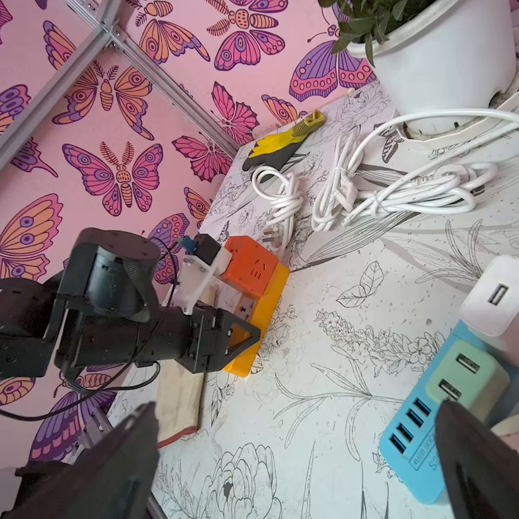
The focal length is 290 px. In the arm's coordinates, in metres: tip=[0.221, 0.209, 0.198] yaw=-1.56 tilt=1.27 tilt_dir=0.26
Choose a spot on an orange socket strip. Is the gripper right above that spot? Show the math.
Orange socket strip: pixel (264, 311)
Where the gripper would land: (468, 481)
Error right in the image ≈ -0.198 m
Error up in the image ≈ 0.190 m
Image right, in the arm's axes = (cos(yaw), sin(yaw)) = (cos(-1.56), sin(-1.56)) = (0.011, -1.000)
Image up, in the arm's axes = (-sin(yaw), cos(yaw)) = (1.000, 0.011)
Move = error right · image right + error up · image up = -0.198 · (0.011, -1.000) + 0.190 · (1.000, 0.011) = (0.188, 0.200) m
Goal = tip + move = (0.221, 0.209) + (0.188, 0.200) = (0.409, 0.409) m
Distance to move = √(0.188² + 0.200²) = 0.274 m
Lined up (within 0.02 m)? 0.274 ≥ 0.02, so no
